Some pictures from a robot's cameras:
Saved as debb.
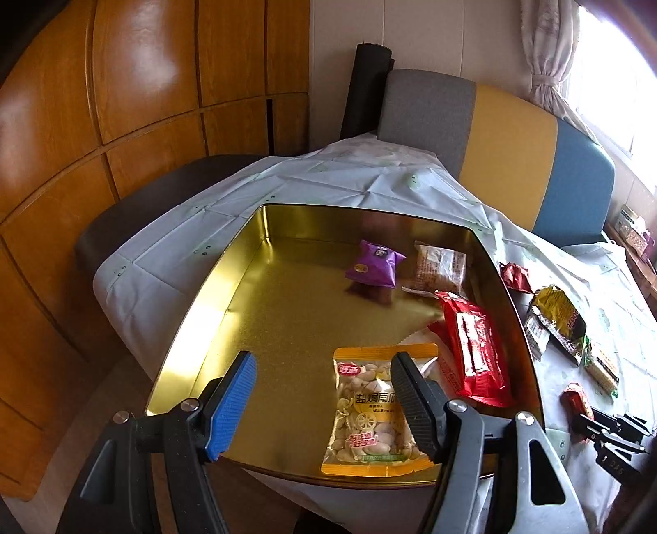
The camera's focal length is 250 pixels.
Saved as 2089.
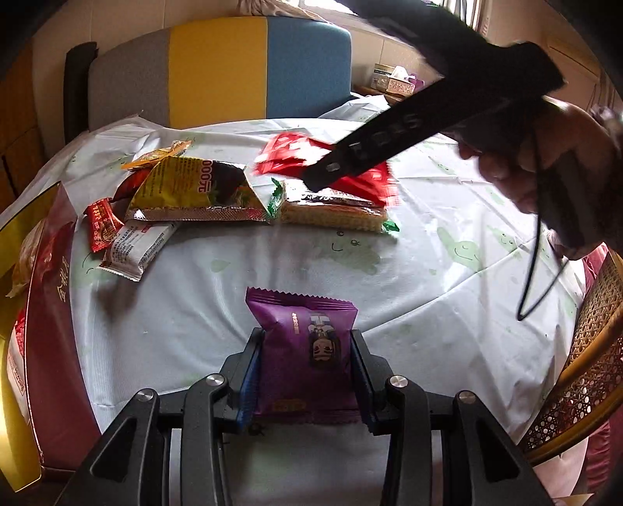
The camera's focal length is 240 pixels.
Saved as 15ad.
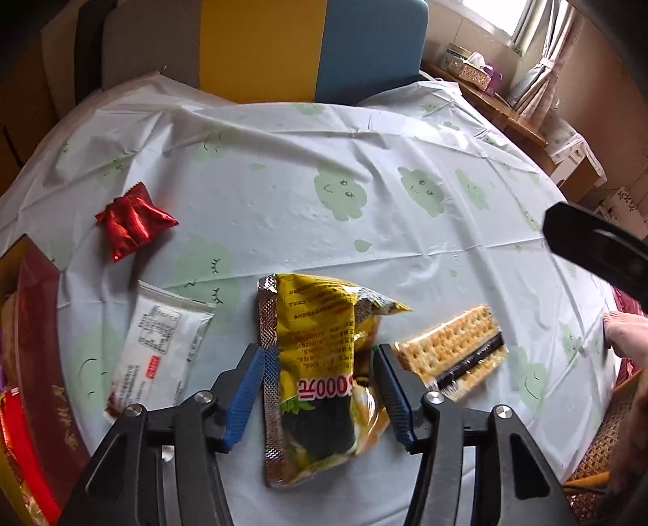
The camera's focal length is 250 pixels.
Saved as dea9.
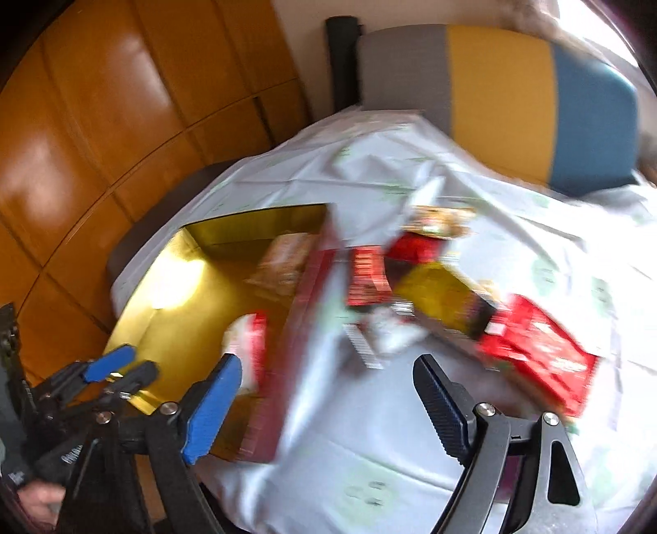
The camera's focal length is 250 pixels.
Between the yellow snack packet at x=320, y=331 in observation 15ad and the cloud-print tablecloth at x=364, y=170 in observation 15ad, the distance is 178 millimetres.
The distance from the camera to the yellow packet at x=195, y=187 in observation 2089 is 162 millimetres.
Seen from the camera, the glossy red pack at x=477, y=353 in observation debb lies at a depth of 168 millimetres.
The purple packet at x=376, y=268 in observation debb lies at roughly 258 millimetres from the camera.
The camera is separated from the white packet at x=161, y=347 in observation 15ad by 110 millimetres.
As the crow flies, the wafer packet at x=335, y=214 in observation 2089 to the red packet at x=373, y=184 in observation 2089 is 39 millimetres.
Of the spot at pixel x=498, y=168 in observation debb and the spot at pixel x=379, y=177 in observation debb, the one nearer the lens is the spot at pixel x=379, y=177 in observation debb.
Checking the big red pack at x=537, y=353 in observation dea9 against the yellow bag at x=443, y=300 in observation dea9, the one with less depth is the big red pack.
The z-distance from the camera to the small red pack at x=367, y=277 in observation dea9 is 250 millimetres.
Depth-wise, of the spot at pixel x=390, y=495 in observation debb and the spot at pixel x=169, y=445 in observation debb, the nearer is the spot at pixel x=169, y=445 in observation debb.
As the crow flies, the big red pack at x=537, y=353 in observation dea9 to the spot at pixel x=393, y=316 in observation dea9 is 129 millimetres.
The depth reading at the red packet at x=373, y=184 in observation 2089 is 171 millimetres.
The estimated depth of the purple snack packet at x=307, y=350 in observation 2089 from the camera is 96 millimetres.
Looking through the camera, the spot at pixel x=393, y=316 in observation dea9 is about 213 millimetres away.
